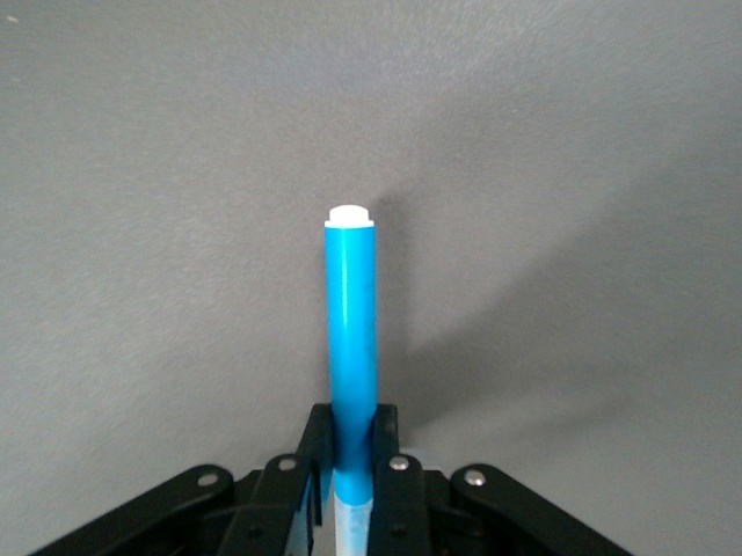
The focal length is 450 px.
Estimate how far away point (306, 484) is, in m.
0.113
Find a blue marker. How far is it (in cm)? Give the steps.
Position in the image: (350, 323)
Opposite edges: (330, 380), (377, 380)
Size in pixels = 377 − 330 = 47 px
True size ≈ 1.5 cm
Distance = focal length × true size / size in pixels = 450 × 1.5 / 47 = 14.4 cm
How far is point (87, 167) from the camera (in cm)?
16.1
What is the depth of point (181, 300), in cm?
16.9
